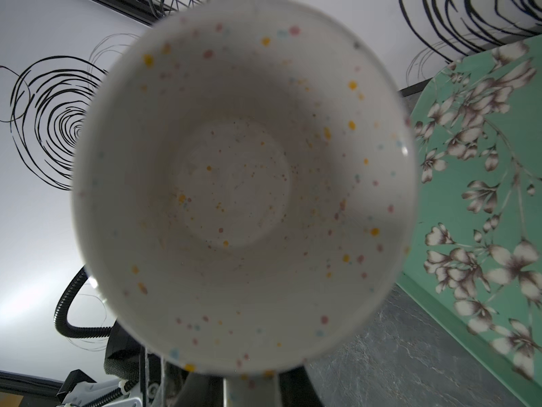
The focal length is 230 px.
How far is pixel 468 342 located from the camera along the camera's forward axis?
10.07 inches

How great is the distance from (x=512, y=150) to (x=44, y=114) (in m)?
0.891

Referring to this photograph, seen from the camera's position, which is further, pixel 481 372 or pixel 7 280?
pixel 7 280

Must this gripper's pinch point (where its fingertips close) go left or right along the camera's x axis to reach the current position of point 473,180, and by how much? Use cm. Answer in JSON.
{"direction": "right", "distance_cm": 25.8}

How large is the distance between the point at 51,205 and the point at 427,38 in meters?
0.896

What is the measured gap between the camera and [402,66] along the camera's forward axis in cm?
46.9

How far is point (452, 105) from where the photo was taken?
0.368m

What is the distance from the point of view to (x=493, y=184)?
0.287 m

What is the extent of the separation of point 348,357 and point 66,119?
80.9 centimetres

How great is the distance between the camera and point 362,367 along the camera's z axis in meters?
0.377

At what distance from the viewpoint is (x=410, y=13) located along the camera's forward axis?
364mm

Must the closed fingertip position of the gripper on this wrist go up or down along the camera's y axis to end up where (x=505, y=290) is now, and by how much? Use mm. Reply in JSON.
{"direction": "down", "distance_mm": 30}

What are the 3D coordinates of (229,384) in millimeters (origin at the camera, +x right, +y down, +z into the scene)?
(-12, 48, 64)

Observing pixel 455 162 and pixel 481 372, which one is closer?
pixel 481 372

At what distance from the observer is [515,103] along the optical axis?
29.2cm

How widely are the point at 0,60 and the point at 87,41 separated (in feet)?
0.680

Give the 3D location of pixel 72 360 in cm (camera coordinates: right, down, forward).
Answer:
(-60.3, 44.4, 63.1)

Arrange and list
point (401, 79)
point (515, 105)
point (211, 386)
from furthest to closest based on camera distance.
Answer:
point (401, 79) > point (515, 105) > point (211, 386)

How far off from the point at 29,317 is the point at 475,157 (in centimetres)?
104.9

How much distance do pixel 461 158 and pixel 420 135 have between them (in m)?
0.091

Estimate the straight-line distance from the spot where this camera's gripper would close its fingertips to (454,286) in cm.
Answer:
30.0

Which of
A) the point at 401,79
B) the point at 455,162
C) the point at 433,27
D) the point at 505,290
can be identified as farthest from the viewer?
the point at 401,79

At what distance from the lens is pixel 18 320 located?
1.894 ft

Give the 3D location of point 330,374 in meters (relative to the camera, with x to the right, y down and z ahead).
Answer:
(0.107, 0.295, 0.435)

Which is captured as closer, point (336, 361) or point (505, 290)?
point (505, 290)

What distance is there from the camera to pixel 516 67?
0.305m

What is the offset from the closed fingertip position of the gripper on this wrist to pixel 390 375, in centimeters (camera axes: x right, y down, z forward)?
(17.1, 17.0, 23.7)
